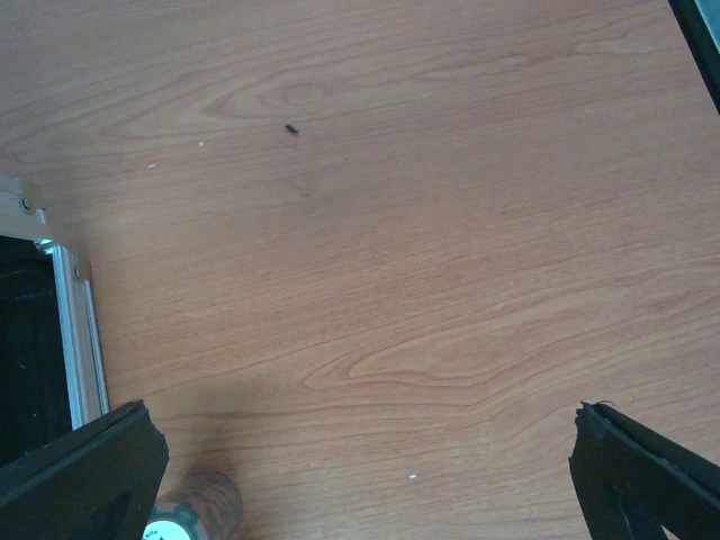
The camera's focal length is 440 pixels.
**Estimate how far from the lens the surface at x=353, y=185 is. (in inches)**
11.5 in

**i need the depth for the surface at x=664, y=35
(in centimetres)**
32.4 cm

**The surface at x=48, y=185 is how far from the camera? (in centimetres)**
28.7 cm

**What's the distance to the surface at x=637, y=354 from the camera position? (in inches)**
10.6 in

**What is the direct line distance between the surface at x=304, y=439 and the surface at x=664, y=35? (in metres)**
0.381 m

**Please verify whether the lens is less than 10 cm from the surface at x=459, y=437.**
no

